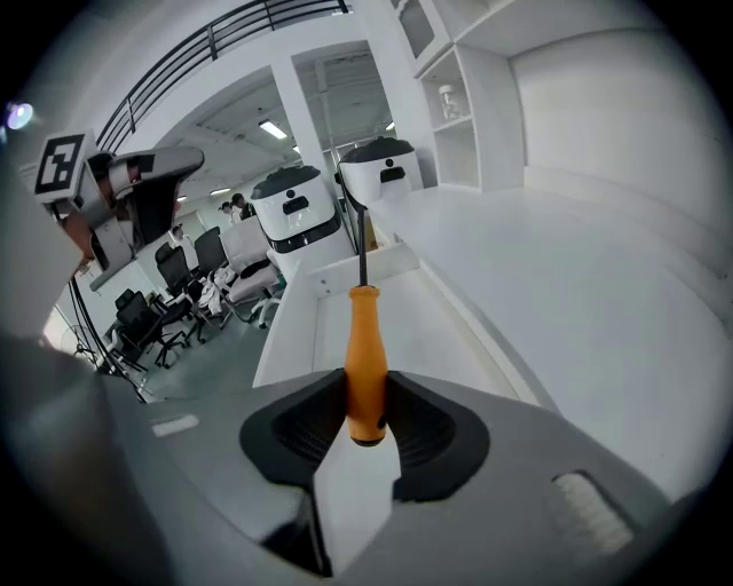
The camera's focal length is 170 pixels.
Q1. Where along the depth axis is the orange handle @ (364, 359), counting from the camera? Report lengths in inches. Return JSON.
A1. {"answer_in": 3.9}

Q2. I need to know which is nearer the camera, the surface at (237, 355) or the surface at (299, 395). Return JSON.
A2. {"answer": "surface at (299, 395)"}

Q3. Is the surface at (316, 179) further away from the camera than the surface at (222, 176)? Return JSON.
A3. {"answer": false}

